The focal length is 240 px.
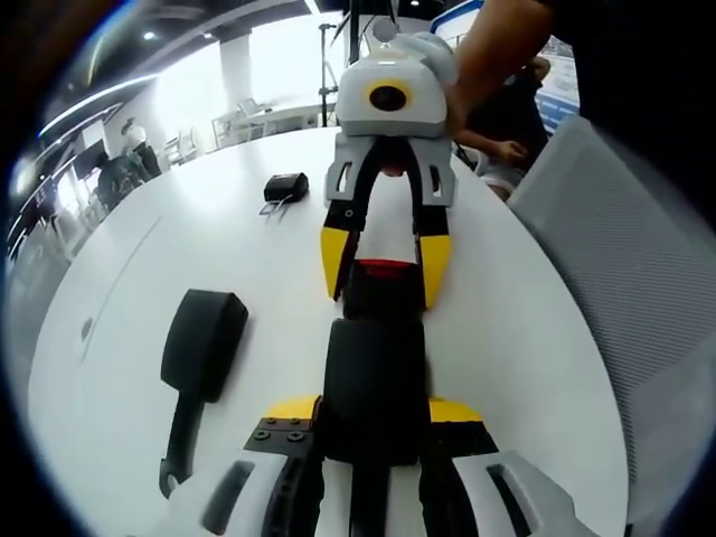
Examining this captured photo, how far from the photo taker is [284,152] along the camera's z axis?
41.3 centimetres

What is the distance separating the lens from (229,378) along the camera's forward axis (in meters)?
0.13

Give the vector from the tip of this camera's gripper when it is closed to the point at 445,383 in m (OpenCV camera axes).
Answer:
(0.042, -0.002, 0.012)

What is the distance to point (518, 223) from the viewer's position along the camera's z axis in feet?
0.79

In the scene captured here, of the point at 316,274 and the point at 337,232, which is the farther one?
the point at 316,274

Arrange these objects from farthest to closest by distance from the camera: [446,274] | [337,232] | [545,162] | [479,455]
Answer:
[545,162], [446,274], [337,232], [479,455]

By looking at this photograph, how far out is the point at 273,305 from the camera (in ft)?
0.54

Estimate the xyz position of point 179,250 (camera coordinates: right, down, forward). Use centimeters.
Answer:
(-22.6, -4.4, 21.4)

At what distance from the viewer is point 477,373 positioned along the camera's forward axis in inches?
5.13

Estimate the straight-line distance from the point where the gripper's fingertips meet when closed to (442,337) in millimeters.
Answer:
61

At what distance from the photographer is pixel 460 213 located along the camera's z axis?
247 millimetres

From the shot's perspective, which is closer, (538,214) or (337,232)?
(337,232)

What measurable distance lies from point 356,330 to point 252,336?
8.1 cm

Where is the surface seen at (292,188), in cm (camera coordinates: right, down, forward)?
(-9.0, -11.6, 25.2)

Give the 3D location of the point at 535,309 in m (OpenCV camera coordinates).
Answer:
(0.137, 0.018, 0.160)

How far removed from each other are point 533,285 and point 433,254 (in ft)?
0.36

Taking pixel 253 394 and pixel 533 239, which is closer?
pixel 253 394

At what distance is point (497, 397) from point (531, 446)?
1.72 inches

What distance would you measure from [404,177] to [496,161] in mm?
692

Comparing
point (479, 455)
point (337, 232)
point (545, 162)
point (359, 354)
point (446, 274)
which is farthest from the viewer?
point (545, 162)

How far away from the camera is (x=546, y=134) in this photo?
618 mm

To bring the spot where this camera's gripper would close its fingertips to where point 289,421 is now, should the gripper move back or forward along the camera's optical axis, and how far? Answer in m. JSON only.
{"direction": "back", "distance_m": 0.035}

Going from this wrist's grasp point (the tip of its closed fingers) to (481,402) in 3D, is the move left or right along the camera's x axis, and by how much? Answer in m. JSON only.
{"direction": "right", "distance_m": 0.063}

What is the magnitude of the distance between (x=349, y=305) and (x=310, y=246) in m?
0.09

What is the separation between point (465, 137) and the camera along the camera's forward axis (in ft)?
2.40

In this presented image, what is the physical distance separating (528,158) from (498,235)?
732mm

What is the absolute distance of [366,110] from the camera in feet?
0.43
